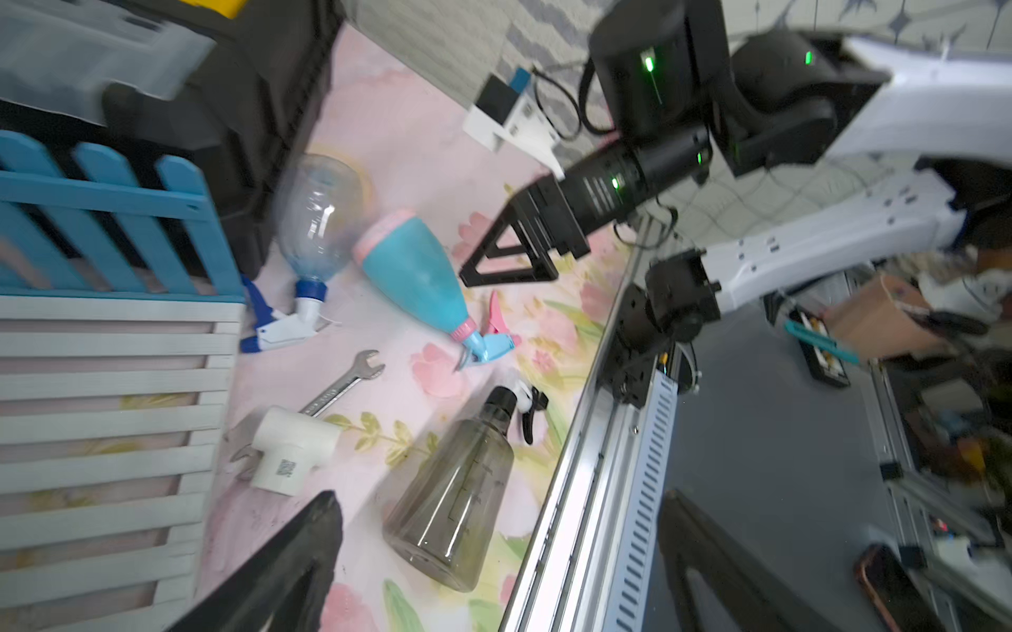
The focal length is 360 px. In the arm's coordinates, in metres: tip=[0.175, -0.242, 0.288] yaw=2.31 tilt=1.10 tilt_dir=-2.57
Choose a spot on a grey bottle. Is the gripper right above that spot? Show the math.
Grey bottle: at (437, 527)
Going straight down, the gripper lands at: (412, 550)
Gap right in the image ≈ 0.016 m
Gap up in the image ≈ 0.013 m
Image right, in the arm's axes = (cos(yaw), sin(yaw)) = (cos(2.31), sin(2.31)) = (-0.674, 0.739)
Image up, in the arm's axes = (-sin(yaw), cos(yaw)) = (-0.739, -0.674)
Move = gap right * image right + gap up * image up = 0.016 * (-0.674, 0.739) + 0.013 * (-0.739, -0.674) = (-0.020, 0.003) m
Goal = tip + move = (0.175, -0.242) + (-0.020, 0.003) = (0.155, -0.239) m
Distance to move = sqrt((-0.020)^2 + 0.003^2) = 0.02022 m
Lined up (within 0.02 m)? 0.02022 >= 0.02, so no
